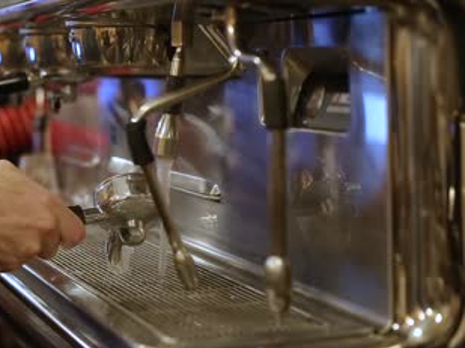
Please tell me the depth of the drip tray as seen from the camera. I'd estimate 4.2 feet.
